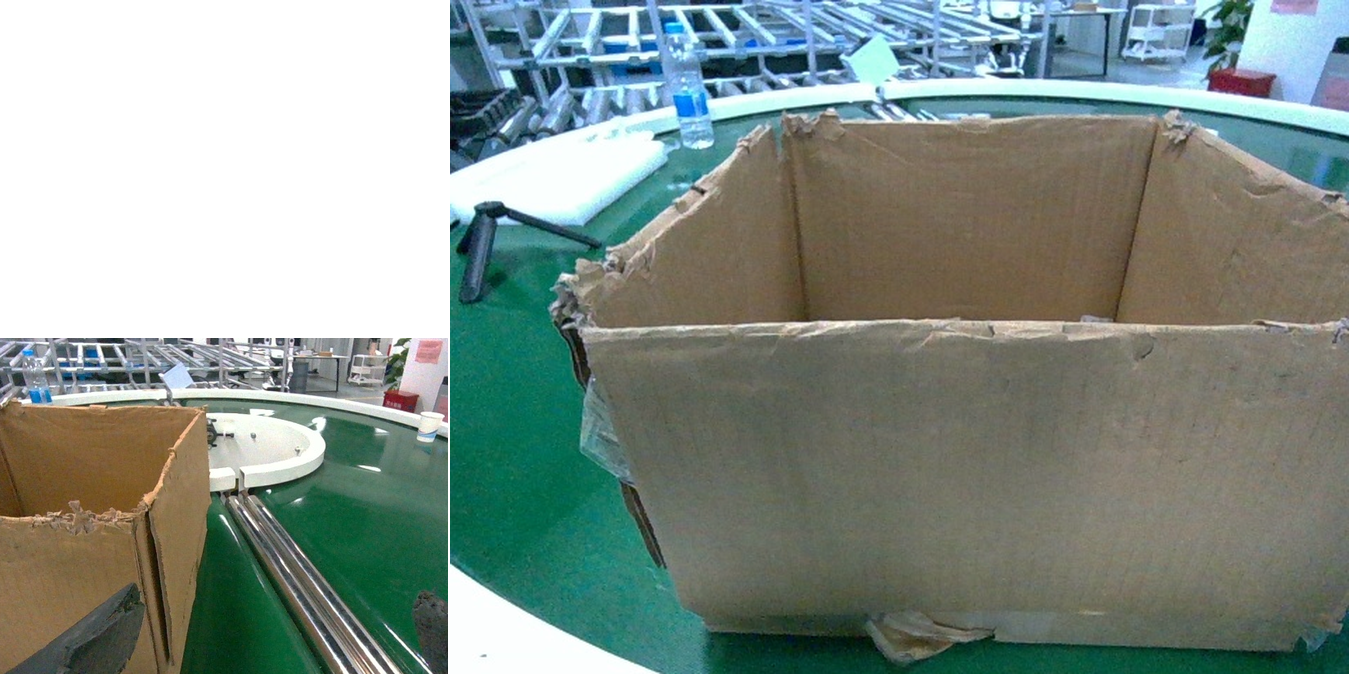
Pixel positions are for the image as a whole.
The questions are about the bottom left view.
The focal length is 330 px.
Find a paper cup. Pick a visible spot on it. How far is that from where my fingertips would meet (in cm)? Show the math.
Where the fingertips would meet: pixel (277, 595), depth ≈ 10.1 cm
Paper cup: pixel (429, 425), depth ≈ 106.6 cm
Forward = object depth - fingertip depth = 106.6 - 10.1 = 96.5 cm
Right of the fingertips ≈ 58.3 cm
Down from the fingertips ≈ -33.6 cm
Distance = √(forward² + right² + down²) = √(96.5² + 58.3² + (-33.6)²) = 117.6 cm
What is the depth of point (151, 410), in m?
0.455
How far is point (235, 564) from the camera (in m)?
0.493
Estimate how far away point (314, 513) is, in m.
0.641
